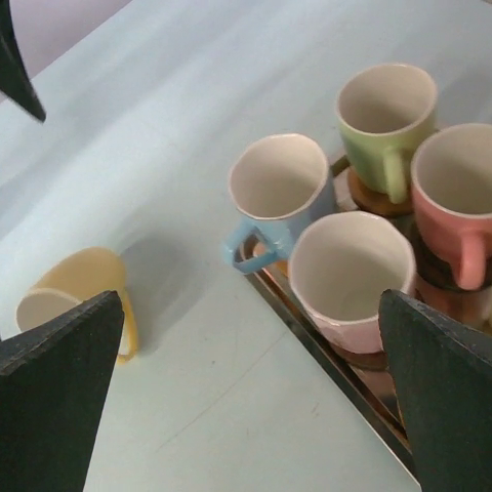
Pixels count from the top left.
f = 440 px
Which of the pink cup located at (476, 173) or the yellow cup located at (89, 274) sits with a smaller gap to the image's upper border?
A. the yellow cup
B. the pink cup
B. the pink cup
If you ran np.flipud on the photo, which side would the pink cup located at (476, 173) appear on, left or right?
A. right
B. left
A. right
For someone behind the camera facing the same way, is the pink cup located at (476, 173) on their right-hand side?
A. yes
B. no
A. yes
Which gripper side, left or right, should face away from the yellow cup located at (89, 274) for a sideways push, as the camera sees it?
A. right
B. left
A. right
